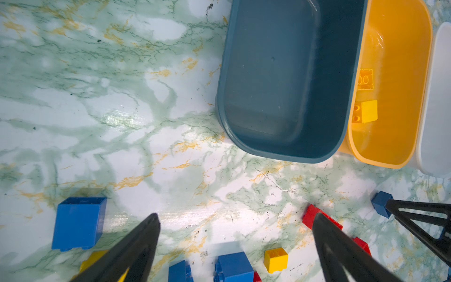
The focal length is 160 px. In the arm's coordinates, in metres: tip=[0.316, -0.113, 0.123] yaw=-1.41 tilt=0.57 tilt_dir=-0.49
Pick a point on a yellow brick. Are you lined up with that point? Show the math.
Yellow brick: at (276, 256)
Going straight down, the gripper lands at: (200, 172)
Gap right in the picture ~ 0.108 m
Gap up in the picture ~ -0.124 m
Picture right, in the arm's axes = (cos(yaw), sin(yaw)) = (cos(-1.41), sin(-1.41)) = (0.160, -0.987)
Picture up, in the arm's axes = (-sin(yaw), cos(yaw)) = (0.987, 0.160)
Move = gap right * picture right + gap up * picture up = 0.108 * (0.160, -0.987) + (-0.124) * (0.987, 0.160) = (-0.105, -0.126) m
Goal = tip + move = (0.316, -0.113) + (-0.105, -0.126) = (0.211, -0.239) m
Length of the move = sqrt((-0.105)**2 + (-0.126)**2) = 0.164 m
Lined up (within 0.02 m)? 0.164 >= 0.02, so no
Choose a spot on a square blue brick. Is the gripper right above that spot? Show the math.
Square blue brick: at (80, 212)
Going straight down, the gripper lands at: (200, 172)
Gap right in the picture ~ -0.114 m
Gap up in the picture ~ -0.021 m
Picture right, in the arm's axes = (cos(yaw), sin(yaw)) = (cos(-1.41), sin(-1.41)) = (0.160, -0.987)
Picture up, in the arm's axes = (-sin(yaw), cos(yaw)) = (0.987, 0.160)
Move = gap right * picture right + gap up * picture up = -0.114 * (0.160, -0.987) + (-0.021) * (0.987, 0.160) = (-0.039, 0.109) m
Goal = tip + move = (0.316, -0.113) + (-0.039, 0.109) = (0.277, -0.004) m
Length of the move = sqrt((-0.039)**2 + 0.109**2) = 0.116 m
Lined up (within 0.02 m)? 0.116 >= 0.02, so no
